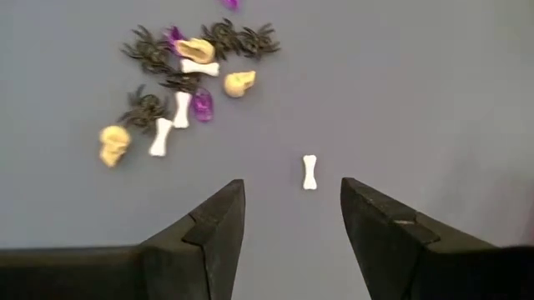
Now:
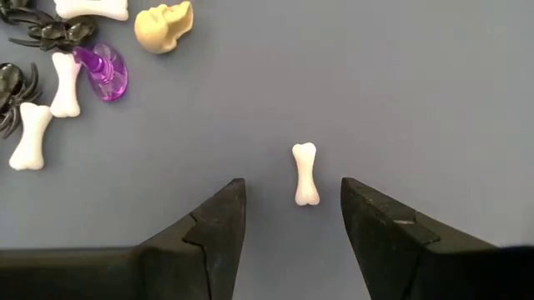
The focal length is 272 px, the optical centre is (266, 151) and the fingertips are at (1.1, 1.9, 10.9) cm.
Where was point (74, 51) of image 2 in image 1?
[188, 91]
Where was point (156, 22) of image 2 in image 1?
[239, 82]
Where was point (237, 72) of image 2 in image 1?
[276, 112]
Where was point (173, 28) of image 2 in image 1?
[246, 85]
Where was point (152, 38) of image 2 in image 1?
[234, 89]
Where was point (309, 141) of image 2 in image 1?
[313, 153]
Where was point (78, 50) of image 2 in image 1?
[190, 91]
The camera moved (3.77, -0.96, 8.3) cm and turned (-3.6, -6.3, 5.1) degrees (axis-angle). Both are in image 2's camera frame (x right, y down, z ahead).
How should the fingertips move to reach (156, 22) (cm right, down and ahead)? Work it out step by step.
Same point in image 1: (239, 82)
Lens distortion: small
Without the rotation = (239, 82) rotated by (3.6, 6.3, -5.1) degrees = (262, 65)
Shift in x = 262 - 156 = 106 px
Pixels from centre = 262 - 266 = -4 px
Depth = (focal length · move right - pixels from centre · move ahead) / shift = (272 · 3.77 - (-4) · 8.3) / 106 = (1025.44 - (-33.2)) / 106 = 1058.64 / 106 = 10.0 cm
Right of the camera = (x - centre x) · depth / focal length = (156 - 266) · 10.0 / 272 = -4.0 cm
Down from the camera = (y - centre y) · depth / focal length = (22 - 151) · 10.0 / 272 = -4.7 cm
Offset = (right, down, depth) - fingertips = (-4.0, -4.7, 10.0) - (1.1, 1.9, 10.9) = (-5.1, -6.6, -0.9) cm
If I closed now, would that point be between the fingertips? no
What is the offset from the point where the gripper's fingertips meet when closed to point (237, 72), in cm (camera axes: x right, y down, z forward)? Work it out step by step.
Same point in image 1: (276, 112)
Lens distortion: small
Without the rotation = (276, 112) rotated by (3.6, 6.3, -5.1) degrees = (302, 92)
Shift in x = 302 - 237 = 65 px
Pixels from centre = 302 - 266 = 36 px
Depth = (focal length · move right - pixels from centre · move ahead) / shift = (272 · 3.77 - 36 · 8.3) / 65 = (1025.44 - 298.8) / 65 = 726.64 / 65 = 11.2 cm
Right of the camera = (x - centre x) · depth / focal length = (237 - 266) · 11.2 / 272 = -1.2 cm
Down from the camera = (y - centre y) · depth / focal length = (72 - 151) · 11.2 / 272 = -3.3 cm
Offset = (right, down, depth) - fingertips = (-1.2, -3.3, 11.2) - (1.1, 1.9, 10.9) = (-2.3, -5.2, 0.3) cm
If I closed now, would that point be between the fingertips? no
